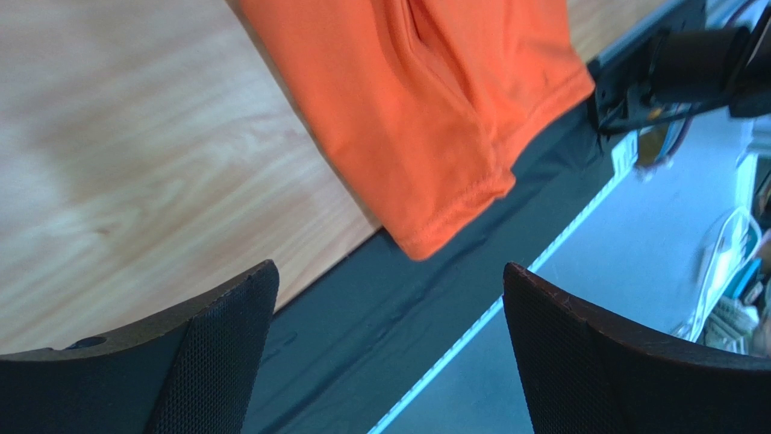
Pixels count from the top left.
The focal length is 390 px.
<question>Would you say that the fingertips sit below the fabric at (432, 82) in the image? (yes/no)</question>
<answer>Yes.</answer>
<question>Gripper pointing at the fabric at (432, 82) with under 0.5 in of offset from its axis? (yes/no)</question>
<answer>no</answer>
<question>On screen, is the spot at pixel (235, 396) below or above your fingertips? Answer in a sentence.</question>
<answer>The spot at pixel (235, 396) appears below the fingertips in the photo.</answer>
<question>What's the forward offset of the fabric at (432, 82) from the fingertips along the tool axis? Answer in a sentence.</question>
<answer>In the pointing direction, the distance still to close between the jaws and the fabric at (432, 82) is 10.4 cm.</answer>
